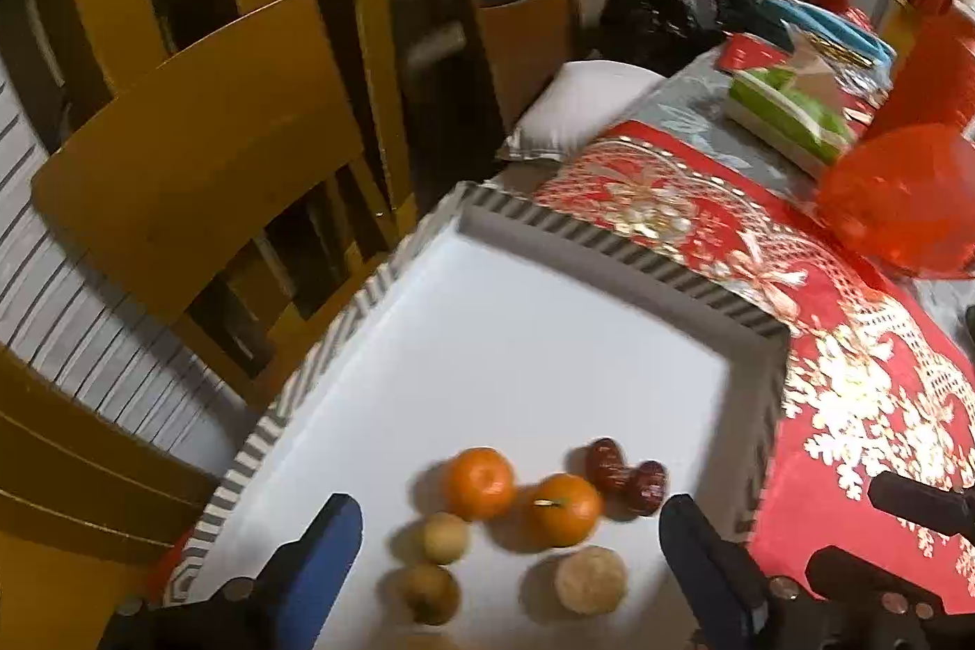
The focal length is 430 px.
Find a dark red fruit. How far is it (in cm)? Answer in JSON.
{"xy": [644, 493], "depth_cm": 19.0}
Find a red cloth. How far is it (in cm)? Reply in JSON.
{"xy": [841, 314], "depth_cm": 27.1}
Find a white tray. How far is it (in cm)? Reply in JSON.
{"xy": [532, 336], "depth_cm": 24.3}
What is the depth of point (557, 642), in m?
0.173
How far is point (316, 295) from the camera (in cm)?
76.1
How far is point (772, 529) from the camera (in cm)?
20.0
